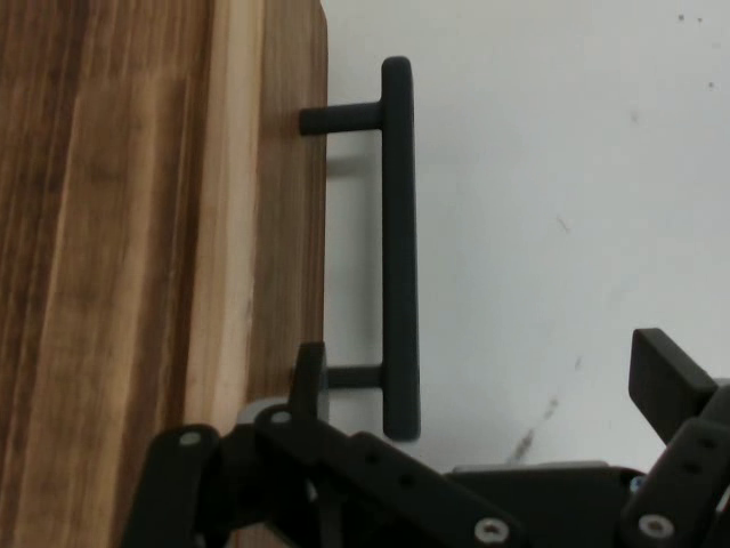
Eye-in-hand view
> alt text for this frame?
A robot gripper near a black bar handle attached to the side of a brown wooden object on a white surface.
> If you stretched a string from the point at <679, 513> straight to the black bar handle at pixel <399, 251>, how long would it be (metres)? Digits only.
0.209
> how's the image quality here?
a bit soft and grainy
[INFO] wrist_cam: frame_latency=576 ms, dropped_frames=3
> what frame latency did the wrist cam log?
The logged frame latency was 576 ms.
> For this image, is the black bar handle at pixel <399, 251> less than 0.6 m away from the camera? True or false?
True.
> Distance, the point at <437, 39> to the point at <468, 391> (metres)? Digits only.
0.197
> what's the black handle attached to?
the side of the wooden object
